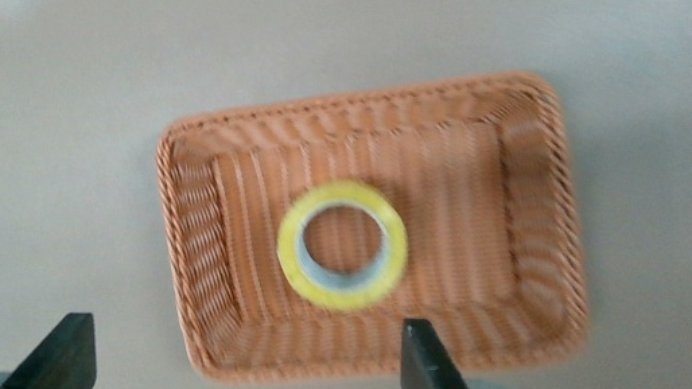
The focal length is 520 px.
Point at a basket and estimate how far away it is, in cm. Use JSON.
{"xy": [198, 265], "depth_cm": 49.1}
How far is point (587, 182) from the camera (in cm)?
47.5
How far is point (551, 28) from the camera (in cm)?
47.4
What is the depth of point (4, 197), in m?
0.561
